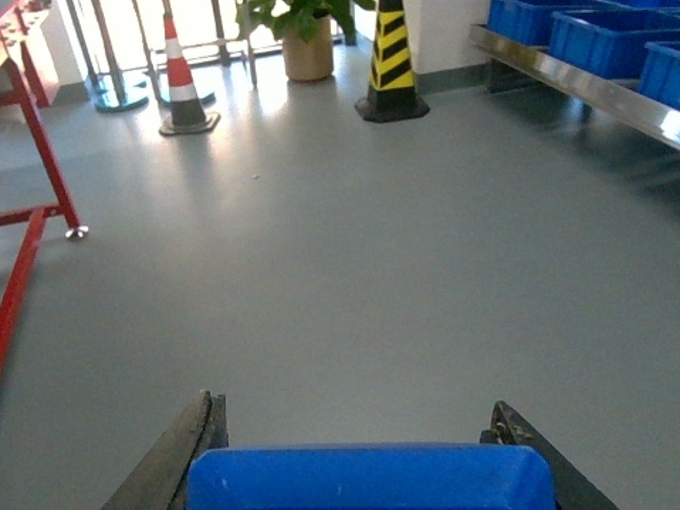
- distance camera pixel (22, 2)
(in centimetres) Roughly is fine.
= 201
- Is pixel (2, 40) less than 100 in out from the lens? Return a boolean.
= true
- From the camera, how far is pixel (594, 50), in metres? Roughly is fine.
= 2.20
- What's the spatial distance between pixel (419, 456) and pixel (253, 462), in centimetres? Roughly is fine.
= 2
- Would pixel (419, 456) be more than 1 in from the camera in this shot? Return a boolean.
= true
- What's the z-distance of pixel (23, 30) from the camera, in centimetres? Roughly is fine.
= 192
